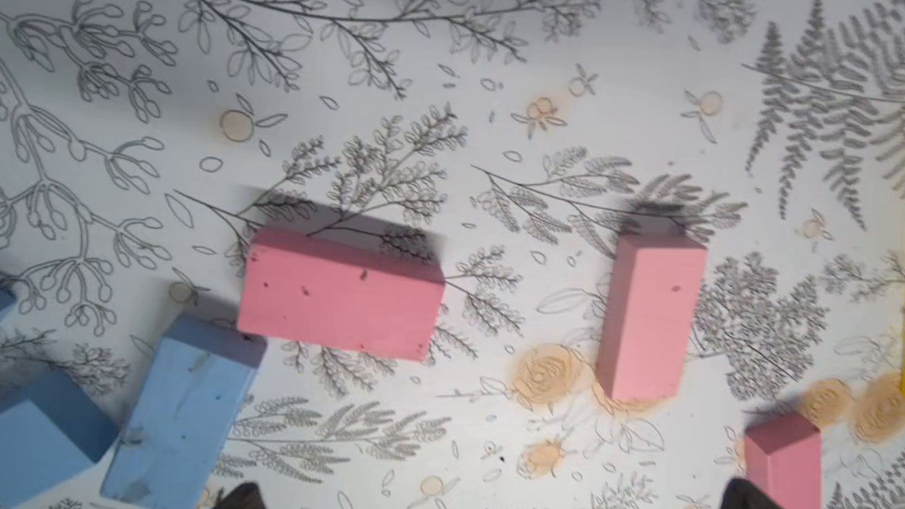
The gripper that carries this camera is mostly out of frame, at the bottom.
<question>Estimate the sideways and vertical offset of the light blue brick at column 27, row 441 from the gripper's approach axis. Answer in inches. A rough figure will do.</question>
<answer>5 inches to the left and 1 inch down.</answer>
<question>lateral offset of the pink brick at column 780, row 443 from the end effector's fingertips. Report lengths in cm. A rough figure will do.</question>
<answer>13 centimetres to the right.</answer>
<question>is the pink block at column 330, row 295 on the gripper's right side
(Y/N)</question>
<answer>N.</answer>
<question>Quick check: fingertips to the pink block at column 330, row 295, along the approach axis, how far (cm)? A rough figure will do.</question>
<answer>6 centimetres.</answer>
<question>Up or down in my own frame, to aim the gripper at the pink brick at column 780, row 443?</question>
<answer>Move down.</answer>
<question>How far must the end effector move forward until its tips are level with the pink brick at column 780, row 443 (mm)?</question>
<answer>86 millimetres.</answer>
